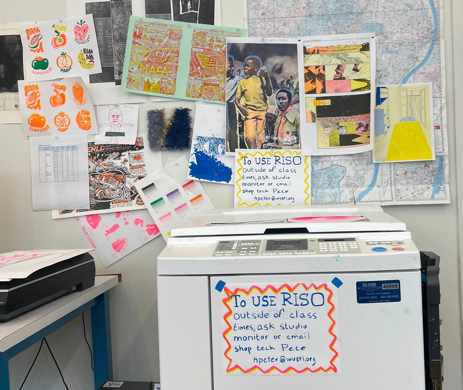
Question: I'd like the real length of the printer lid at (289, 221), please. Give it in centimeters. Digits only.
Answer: 60.4

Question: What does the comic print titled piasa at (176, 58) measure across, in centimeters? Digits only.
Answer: 35.7

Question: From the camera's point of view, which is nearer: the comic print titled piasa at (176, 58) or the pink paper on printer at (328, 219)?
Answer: pink paper on printer

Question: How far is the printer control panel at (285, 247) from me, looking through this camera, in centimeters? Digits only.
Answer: 131.2

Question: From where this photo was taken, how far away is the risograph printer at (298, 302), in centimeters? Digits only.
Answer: 125.9

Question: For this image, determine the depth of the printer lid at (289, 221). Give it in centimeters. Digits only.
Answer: 145.0

